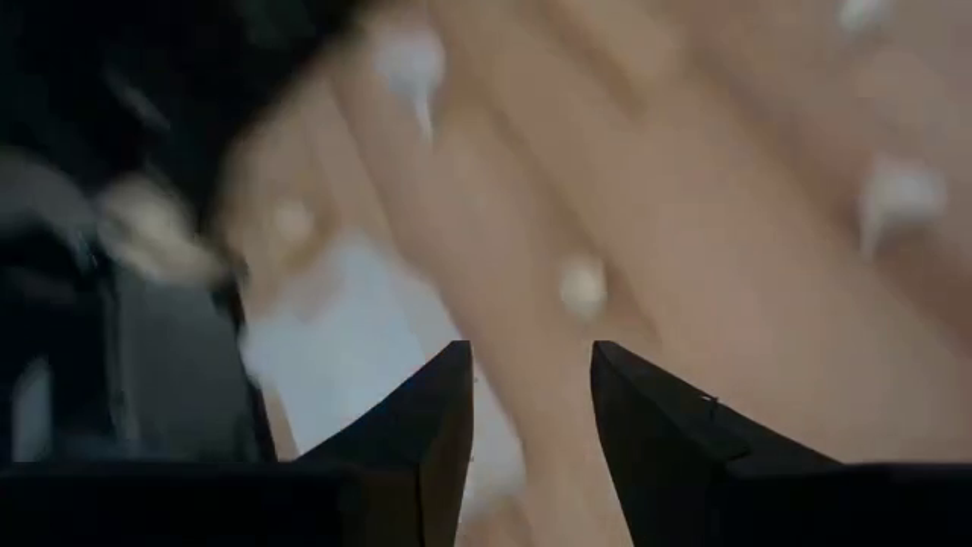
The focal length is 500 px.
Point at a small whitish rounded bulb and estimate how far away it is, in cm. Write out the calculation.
Pixel: (582, 275)
Opposite edges: (583, 256), (583, 319)
Apparent span = 319 - 256 = 63 px
Physical span ≈ 4.4 cm
Distance from the camera = focal length · physical span / apparent span = 500 · 4.4 / 63 = 34.9 cm
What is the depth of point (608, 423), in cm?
9.4
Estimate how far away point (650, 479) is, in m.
0.076
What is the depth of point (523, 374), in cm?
34.0
